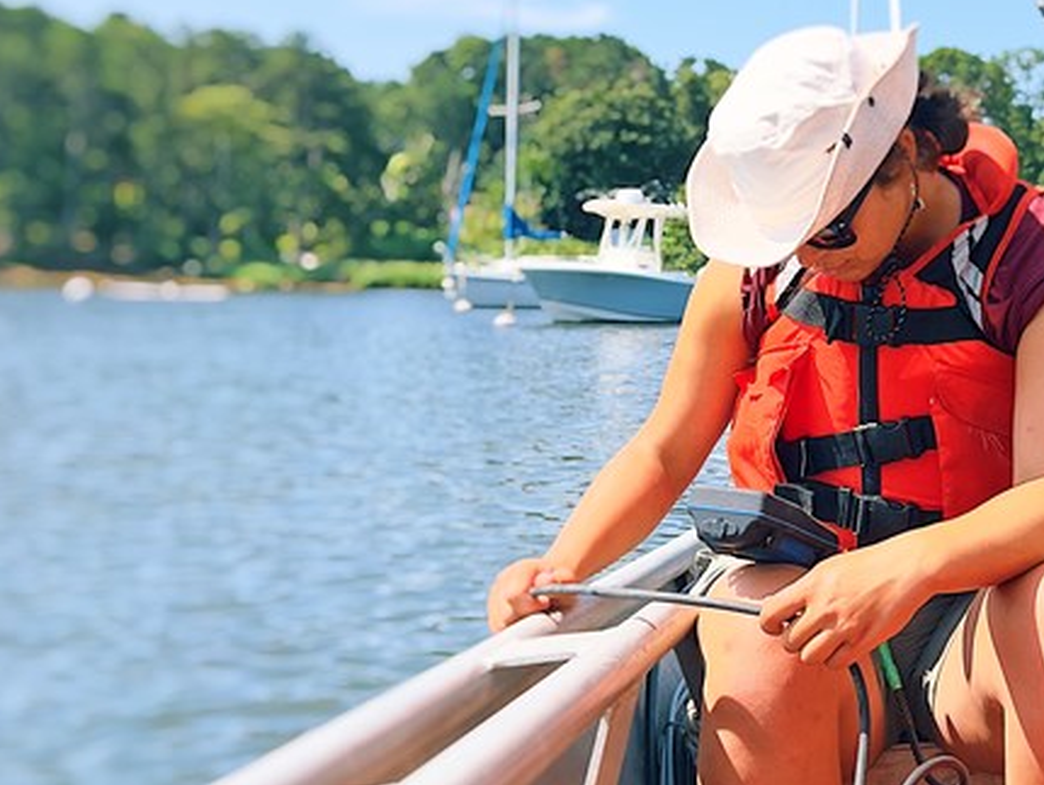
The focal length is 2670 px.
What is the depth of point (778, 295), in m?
3.127
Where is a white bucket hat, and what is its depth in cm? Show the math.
Location: (797, 139)
Edges: (702, 251), (904, 27)
Size in pixels = √((904 - 702)² + (251 - 27)²) = 302 px
Actual size ≈ 32.1 cm
Distance = focal length × actual size / size in pixels = 2670 × 32.1 / 302 = 283.8 cm
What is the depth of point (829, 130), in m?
2.824
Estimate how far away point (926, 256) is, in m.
3.044
